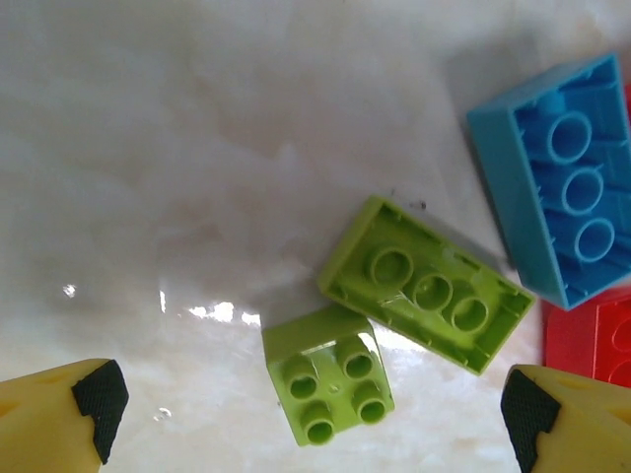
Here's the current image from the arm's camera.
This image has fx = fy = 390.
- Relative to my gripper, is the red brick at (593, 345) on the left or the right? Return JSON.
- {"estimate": "right"}
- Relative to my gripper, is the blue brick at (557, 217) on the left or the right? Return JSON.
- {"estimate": "right"}
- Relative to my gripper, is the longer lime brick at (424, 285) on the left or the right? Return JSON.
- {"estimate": "right"}
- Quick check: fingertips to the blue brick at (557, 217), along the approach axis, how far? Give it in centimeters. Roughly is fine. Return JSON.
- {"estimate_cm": 4}
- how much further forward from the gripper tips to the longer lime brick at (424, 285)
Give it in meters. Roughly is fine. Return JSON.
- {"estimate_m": 0.03}
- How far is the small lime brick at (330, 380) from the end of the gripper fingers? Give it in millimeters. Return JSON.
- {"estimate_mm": 21}
